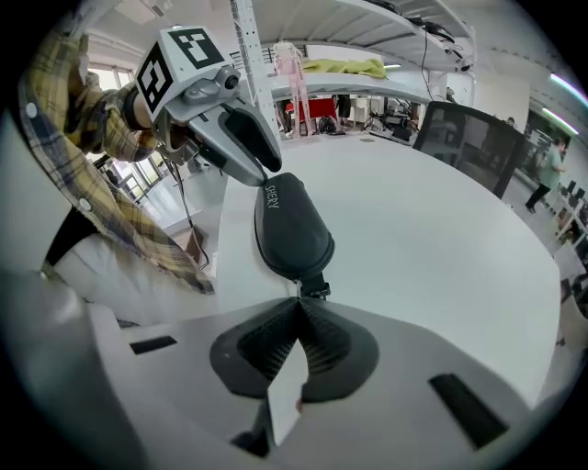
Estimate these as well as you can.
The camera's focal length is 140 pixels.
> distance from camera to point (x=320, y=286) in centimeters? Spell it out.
Thirteen centimetres
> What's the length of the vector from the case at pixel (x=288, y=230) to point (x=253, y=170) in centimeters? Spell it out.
Seven centimetres
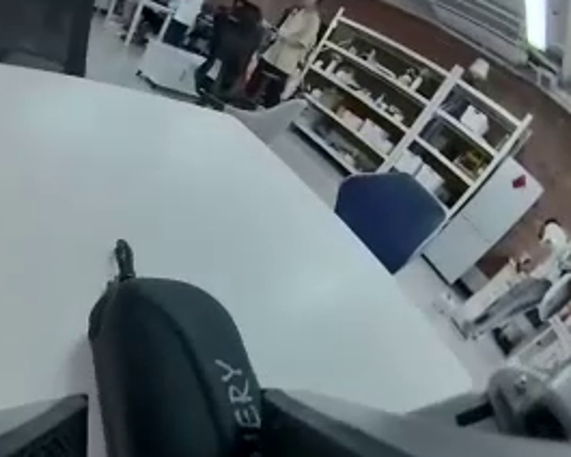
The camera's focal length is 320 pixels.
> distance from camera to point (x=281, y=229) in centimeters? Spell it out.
Forty centimetres
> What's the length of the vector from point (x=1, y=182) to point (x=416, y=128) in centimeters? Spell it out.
Four hundred forty-nine centimetres
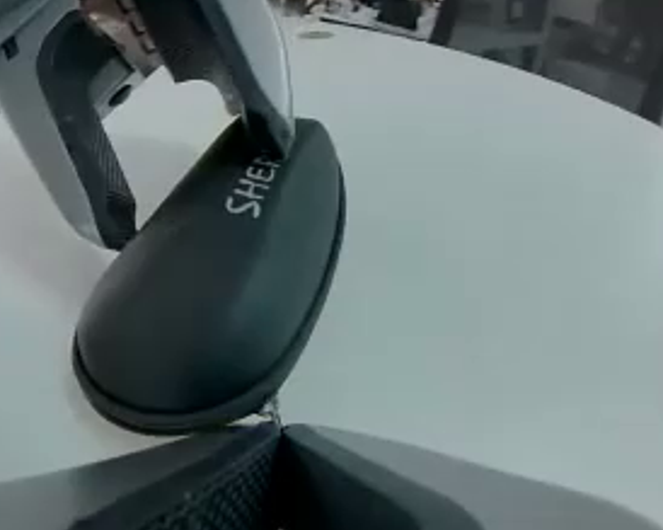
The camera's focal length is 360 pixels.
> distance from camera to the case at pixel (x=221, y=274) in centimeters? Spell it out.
Ten centimetres
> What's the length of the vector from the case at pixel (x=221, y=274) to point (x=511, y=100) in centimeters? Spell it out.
Thirty-five centimetres
